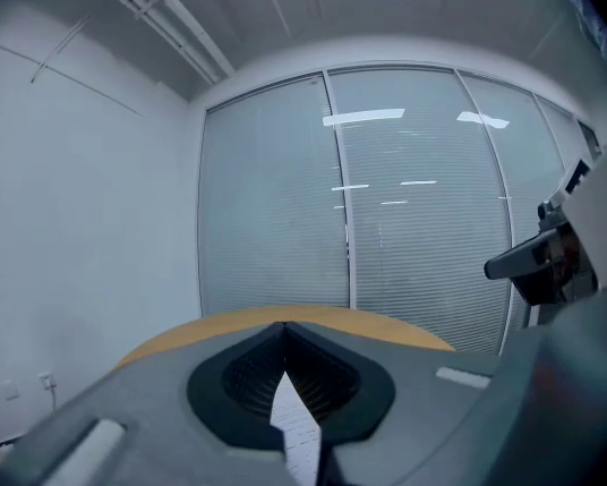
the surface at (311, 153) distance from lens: 101.5 cm
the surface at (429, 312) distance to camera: 84.0 cm
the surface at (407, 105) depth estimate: 88.9 cm
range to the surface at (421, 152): 87.6 cm
